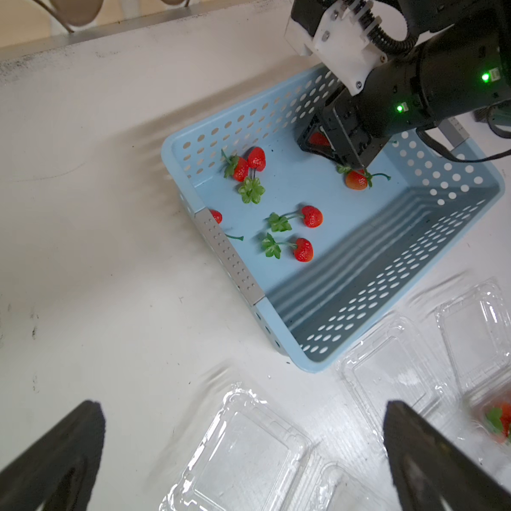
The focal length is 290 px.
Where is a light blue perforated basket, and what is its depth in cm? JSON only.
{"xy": [389, 229], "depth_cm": 35.2}
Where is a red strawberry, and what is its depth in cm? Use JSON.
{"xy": [312, 215], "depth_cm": 32.3}
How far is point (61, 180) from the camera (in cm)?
29.4
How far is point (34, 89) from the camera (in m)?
0.317
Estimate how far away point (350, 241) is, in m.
0.337
